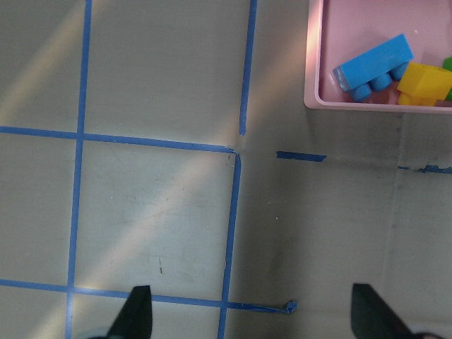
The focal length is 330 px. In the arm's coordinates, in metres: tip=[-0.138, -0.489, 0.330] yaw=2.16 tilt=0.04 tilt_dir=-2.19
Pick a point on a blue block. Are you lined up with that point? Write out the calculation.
Blue block: pixel (382, 65)
Going straight down, the gripper lands at: (239, 193)
Offset right in the picture ≈ 0.198 m
Offset up in the picture ≈ 0.181 m
Picture right, in the arm's axes = (cos(yaw), sin(yaw)) = (cos(2.16), sin(2.16)) = (-0.556, 0.831)
Picture up, in the arm's axes = (-sin(yaw), cos(yaw)) = (-0.831, -0.556)
Move = offset right × picture right + offset up × picture up = 0.198 × (-0.556, 0.831) + 0.181 × (-0.831, -0.556) = (-0.260, 0.064) m
Target = tip + move = (-0.138, -0.489) + (-0.260, 0.064) = (-0.398, -0.425) m
Distance to move = √((-0.260)² + 0.064²) = 0.268 m
Lined up (within 0.02 m)? 0.268 ≥ 0.02, so no
